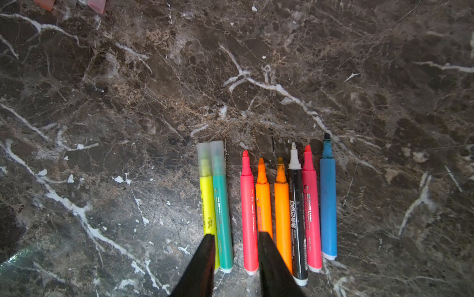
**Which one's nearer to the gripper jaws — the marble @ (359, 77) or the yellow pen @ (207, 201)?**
yellow pen

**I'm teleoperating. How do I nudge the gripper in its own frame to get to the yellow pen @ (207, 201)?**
left by 1.2 inches, down by 1.6 inches, forward by 2.9 inches

